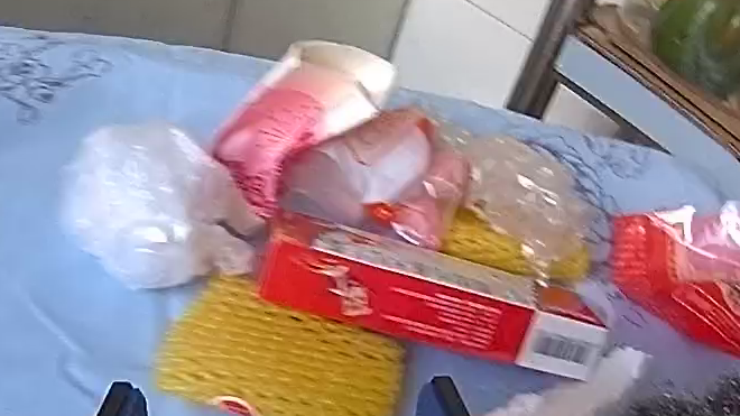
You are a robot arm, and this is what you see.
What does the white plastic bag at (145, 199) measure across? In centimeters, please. 6.9 centimeters
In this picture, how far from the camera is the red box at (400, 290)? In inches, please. 9.8 inches
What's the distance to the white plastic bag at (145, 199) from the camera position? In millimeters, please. 233 millimeters
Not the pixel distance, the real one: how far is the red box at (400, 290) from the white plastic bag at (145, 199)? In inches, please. 3.8 inches
